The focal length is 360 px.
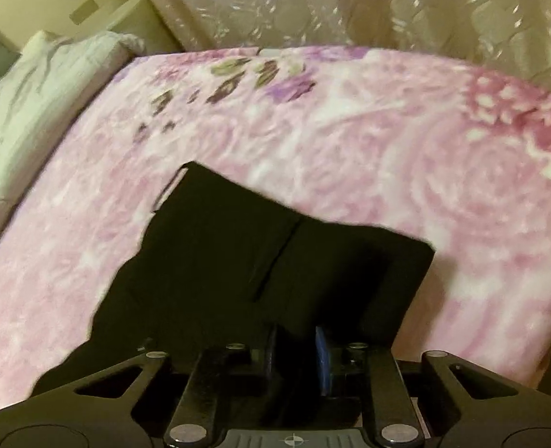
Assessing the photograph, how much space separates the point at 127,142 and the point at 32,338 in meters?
0.335

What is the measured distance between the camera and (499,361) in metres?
0.151

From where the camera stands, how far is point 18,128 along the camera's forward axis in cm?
76.4

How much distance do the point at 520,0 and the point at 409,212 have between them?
28.27 inches

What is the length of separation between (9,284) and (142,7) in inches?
54.97

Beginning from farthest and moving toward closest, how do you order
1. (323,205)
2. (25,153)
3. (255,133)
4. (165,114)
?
(25,153), (165,114), (255,133), (323,205)

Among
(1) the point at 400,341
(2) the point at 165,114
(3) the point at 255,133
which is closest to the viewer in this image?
(1) the point at 400,341

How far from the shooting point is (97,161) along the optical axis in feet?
1.845

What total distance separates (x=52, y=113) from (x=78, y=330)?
0.641 m

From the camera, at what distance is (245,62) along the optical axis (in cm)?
46.5

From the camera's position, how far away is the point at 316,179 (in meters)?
0.281

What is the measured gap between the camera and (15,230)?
66.7 cm

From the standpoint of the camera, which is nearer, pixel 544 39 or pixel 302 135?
pixel 302 135

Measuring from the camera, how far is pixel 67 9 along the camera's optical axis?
1.536m

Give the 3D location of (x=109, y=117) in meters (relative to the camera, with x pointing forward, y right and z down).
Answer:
(0.648, -0.335, -0.216)

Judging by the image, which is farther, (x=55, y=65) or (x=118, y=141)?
(x=55, y=65)

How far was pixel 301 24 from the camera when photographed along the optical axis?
1.061m

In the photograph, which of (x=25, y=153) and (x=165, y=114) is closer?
(x=165, y=114)

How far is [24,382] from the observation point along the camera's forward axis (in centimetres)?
38.7

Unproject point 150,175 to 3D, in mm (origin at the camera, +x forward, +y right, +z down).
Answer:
(429, -157, -61)

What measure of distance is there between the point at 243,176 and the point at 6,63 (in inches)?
75.06

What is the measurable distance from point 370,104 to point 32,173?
32.42 inches

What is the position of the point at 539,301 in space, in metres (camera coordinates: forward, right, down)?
(0.155, 0.145, 0.041)
